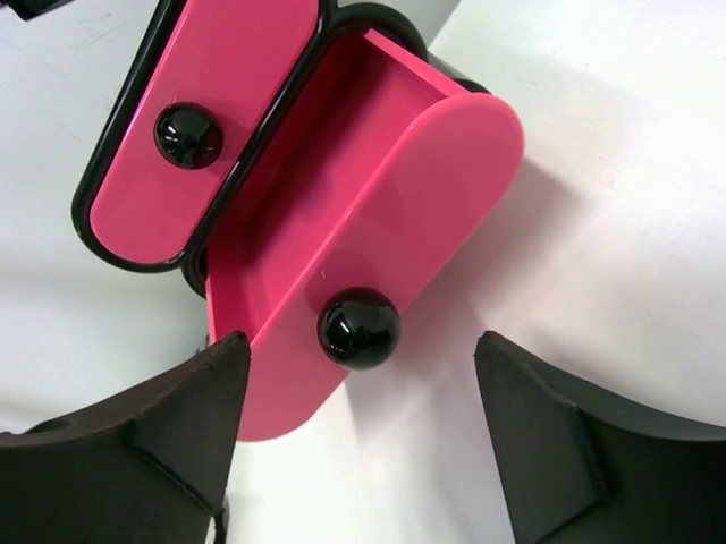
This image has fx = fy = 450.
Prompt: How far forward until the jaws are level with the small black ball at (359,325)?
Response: Roughly 0.6 centimetres.

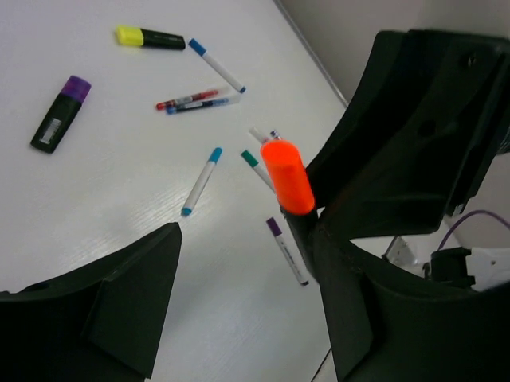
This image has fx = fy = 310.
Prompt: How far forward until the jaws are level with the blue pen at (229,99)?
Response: Roughly 38.2 centimetres.

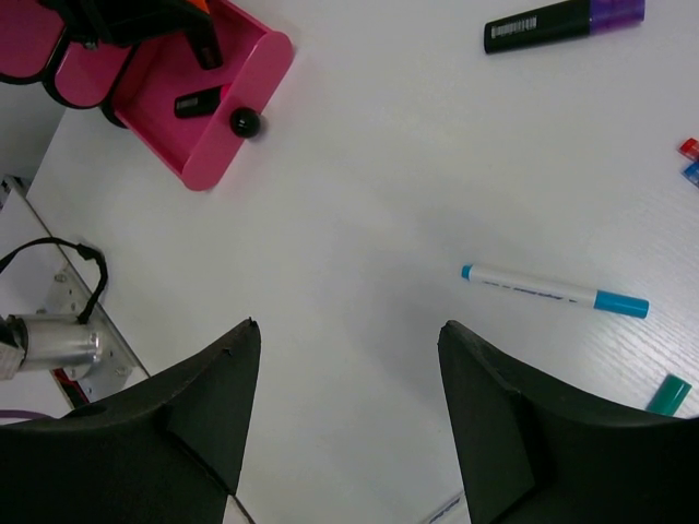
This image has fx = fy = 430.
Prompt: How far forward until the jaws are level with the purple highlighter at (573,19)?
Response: Roughly 24.4 centimetres.

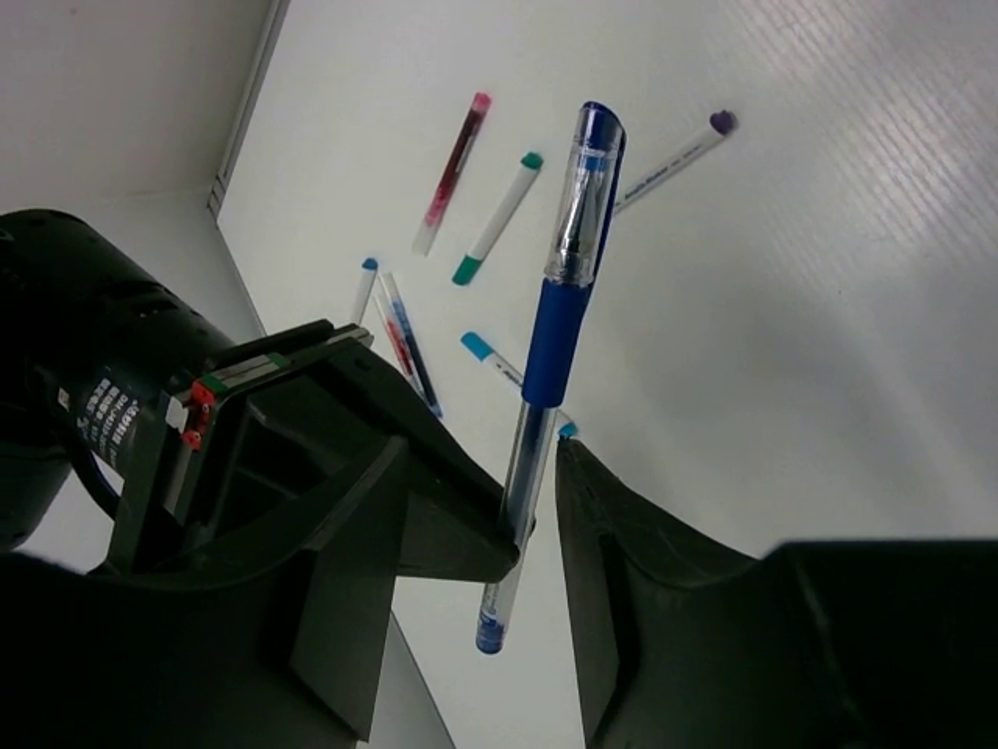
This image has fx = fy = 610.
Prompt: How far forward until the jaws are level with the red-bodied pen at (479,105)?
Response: Roughly 34.4 centimetres.

